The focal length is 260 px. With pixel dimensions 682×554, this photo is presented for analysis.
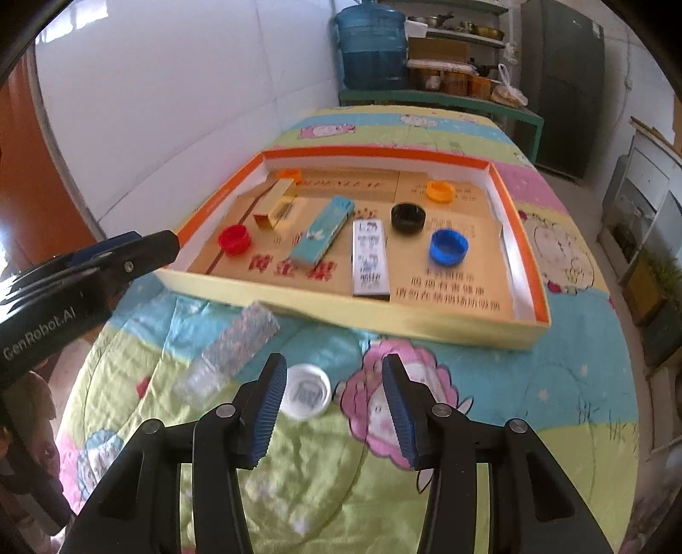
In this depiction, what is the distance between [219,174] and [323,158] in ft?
0.581

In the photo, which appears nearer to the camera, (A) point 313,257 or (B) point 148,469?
(B) point 148,469

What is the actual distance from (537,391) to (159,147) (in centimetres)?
44.2

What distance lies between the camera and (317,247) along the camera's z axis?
20.3 centimetres

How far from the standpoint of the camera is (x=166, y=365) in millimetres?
162

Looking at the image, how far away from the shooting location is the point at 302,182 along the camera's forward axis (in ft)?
0.985

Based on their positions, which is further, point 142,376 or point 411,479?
point 142,376

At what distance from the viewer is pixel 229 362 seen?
5.82 inches

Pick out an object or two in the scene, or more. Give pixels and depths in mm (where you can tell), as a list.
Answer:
- red cap (233,240): 234 mm
- black cap (408,217): 217 mm
- orange cap (289,174)
- white cap (307,394): 139 mm
- shallow cardboard tray (518,333): 126 mm
- tan box (273,205): 234 mm

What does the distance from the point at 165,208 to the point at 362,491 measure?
356mm

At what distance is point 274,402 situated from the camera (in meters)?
0.094

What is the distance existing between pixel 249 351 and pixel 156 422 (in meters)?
0.096

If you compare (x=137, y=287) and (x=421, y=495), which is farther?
(x=137, y=287)

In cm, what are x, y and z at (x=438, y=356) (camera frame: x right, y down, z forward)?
(6.1, 4.0, 14.7)

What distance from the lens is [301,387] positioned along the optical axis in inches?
5.58

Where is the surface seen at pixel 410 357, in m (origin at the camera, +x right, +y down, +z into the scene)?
(0.043, 0.040, 0.148)

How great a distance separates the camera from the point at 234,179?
0.910 ft

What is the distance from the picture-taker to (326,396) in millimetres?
133
